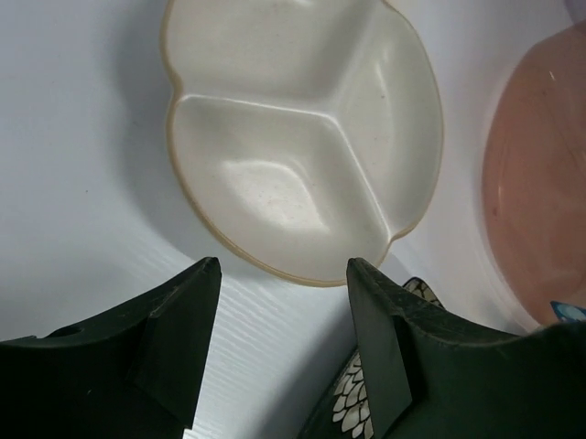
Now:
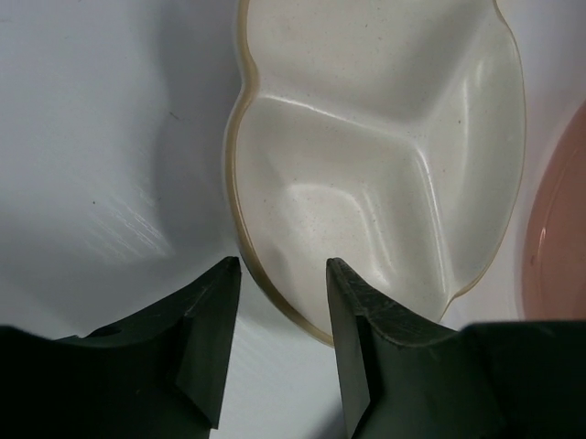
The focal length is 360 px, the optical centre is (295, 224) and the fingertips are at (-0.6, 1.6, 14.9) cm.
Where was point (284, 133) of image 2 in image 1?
[215, 123]
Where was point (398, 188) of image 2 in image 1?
[324, 155]
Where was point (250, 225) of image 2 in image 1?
[201, 198]
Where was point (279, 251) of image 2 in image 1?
[233, 215]
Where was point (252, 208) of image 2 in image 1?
[200, 184]
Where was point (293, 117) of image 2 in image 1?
[219, 109]
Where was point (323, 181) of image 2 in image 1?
[260, 157]
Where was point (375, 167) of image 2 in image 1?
[300, 141]
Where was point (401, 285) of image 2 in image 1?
[346, 234]
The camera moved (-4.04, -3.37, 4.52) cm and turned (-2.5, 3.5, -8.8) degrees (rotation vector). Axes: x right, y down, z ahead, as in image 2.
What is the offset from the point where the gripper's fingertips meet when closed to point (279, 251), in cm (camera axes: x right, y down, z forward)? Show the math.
In image 1: (233, 215)
Lens distortion: small
With the camera's turn undone = (233, 215) rotated by (2.5, -3.5, 8.8) degrees = (213, 188)
Parallax in x = 213 − 279 = -66 px
Pixels from centre = 213 − 295 = -82 px
Depth = (focal length × move right − pixels from centre × move ahead) / parallax = (360 × (-4.04) − (-82) × 4.52) / (-66) = (-1454.4 − (-370.64)) / (-66) = -1083.76 / (-66) = 16.4 cm
Right of the camera = (x − centre x) × depth / focal length = (279 − 295) × 16.4 / 360 = -0.7 cm
Down from the camera = (y − centre y) × depth / focal length = (251 − 224) × 16.4 / 360 = 1.2 cm
From the fingertips = (right, down, depth) − fingertips = (-0.7, 1.2, 16.4) − (-0.6, 1.6, 14.9) = (-0.1, -0.4, 1.5) cm
Between the fingers? maybe
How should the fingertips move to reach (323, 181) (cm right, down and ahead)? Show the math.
In image 1: (260, 157)
Lens distortion: small
With the camera's turn undone = (260, 157) rotated by (2.5, -3.5, 8.8) degrees = (249, 134)
Parallax in x = 249 − 323 = -74 px
Pixels from centre = 249 − 295 = -46 px
Depth = (focal length × move right − pixels from centre × move ahead) / parallax = (360 × (-4.04) − (-46) × 4.52) / (-74) = (-1454.4 − (-207.92)) / (-74) = -1246.48 / (-74) = 16.8 cm
Right of the camera = (x − centre x) × depth / focal length = (323 − 295) × 16.8 / 360 = 1.3 cm
Down from the camera = (y − centre y) × depth / focal length = (181 − 224) × 16.8 / 360 = -2.0 cm
From the fingertips = (right, down, depth) − fingertips = (1.3, -2.0, 16.8) − (-0.6, 1.6, 14.9) = (1.9, -3.6, 1.9) cm
Between the fingers? no
